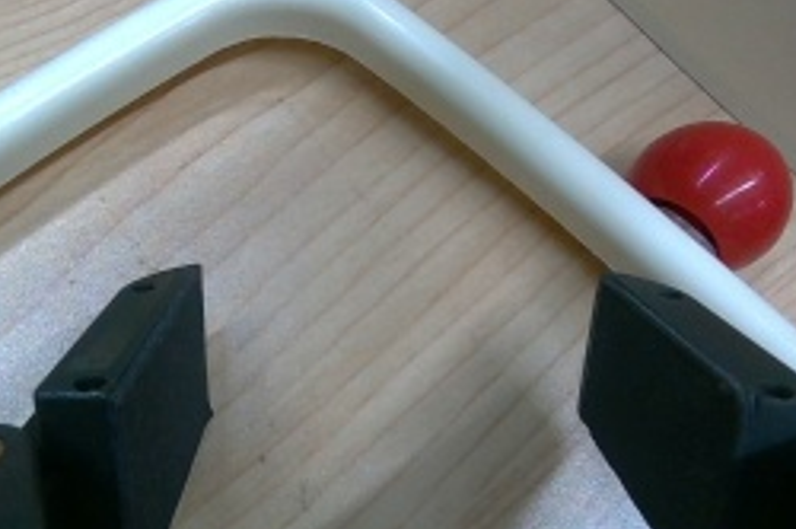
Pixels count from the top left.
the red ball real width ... 1 in
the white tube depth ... 5 in
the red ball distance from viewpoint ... 4 in
